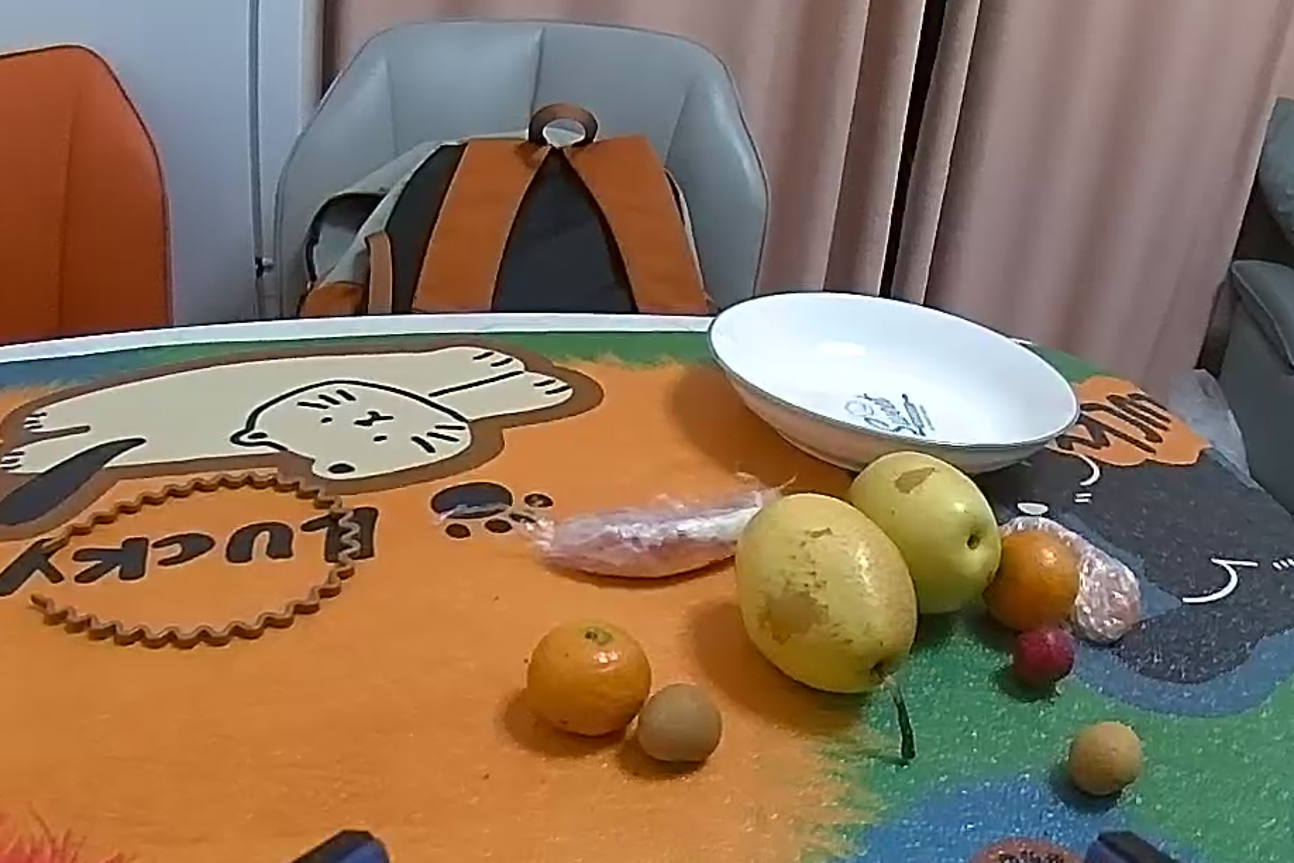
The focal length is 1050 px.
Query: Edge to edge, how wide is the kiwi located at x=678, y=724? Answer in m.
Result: 0.028 meters
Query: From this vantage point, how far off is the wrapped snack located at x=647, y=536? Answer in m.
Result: 0.412 meters
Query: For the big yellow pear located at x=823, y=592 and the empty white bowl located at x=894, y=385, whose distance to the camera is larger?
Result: The empty white bowl
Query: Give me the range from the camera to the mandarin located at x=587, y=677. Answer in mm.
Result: 330 millimeters
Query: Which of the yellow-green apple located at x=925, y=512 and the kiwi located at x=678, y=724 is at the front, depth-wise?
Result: The kiwi
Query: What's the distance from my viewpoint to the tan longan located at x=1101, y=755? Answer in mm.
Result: 341 millimeters
